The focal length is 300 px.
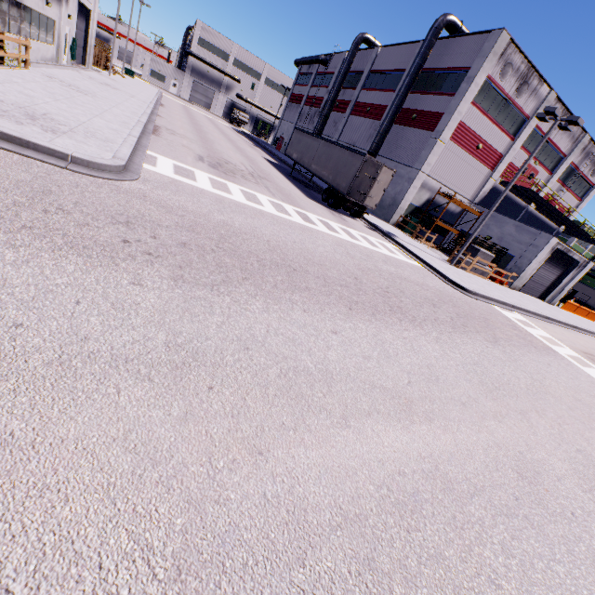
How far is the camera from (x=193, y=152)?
16047mm

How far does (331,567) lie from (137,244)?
216 inches

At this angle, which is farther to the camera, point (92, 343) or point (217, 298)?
point (217, 298)

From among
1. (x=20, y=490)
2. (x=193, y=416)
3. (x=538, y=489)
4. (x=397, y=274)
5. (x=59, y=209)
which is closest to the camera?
(x=20, y=490)

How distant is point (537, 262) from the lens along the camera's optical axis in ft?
79.2

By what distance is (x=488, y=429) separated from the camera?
5.36 metres

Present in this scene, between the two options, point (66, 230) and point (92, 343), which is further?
point (66, 230)

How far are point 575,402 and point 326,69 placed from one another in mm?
49721

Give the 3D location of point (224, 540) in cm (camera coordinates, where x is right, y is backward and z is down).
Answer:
(-57, -231, 189)

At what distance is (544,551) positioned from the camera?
3.57 metres

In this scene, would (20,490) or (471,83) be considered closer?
(20,490)

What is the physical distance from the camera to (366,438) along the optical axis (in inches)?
153

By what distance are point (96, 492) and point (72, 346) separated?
159 cm

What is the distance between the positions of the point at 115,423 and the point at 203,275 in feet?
10.7

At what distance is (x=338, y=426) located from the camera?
3.84 meters

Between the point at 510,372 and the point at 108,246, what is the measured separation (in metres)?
10.3

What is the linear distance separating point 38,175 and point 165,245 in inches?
121

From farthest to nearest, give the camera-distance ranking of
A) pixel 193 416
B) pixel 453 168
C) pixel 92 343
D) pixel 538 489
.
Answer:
1. pixel 453 168
2. pixel 538 489
3. pixel 92 343
4. pixel 193 416

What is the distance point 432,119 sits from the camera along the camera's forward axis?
24.9 m

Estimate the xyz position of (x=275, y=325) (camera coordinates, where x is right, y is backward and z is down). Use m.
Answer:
(-0.38, -5.19, 0.49)

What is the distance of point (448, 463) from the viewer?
163 inches

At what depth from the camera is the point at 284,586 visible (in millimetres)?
2236

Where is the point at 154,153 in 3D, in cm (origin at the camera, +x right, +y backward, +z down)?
(-577, -1202, -581)
